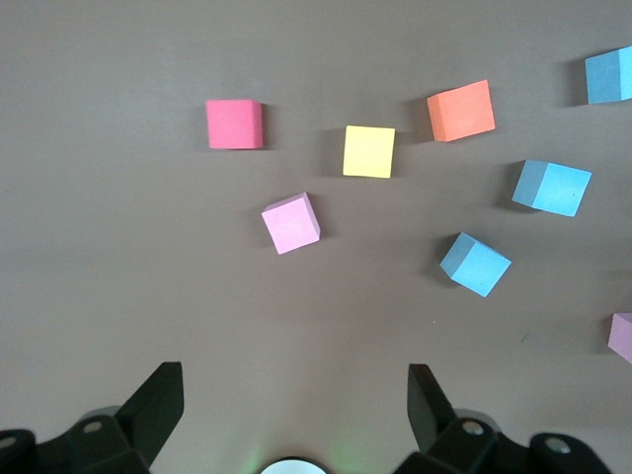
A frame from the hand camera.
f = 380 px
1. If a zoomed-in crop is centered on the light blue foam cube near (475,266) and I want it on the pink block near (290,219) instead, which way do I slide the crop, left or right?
left
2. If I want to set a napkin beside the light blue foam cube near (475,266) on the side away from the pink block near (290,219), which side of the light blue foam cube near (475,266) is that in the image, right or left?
right
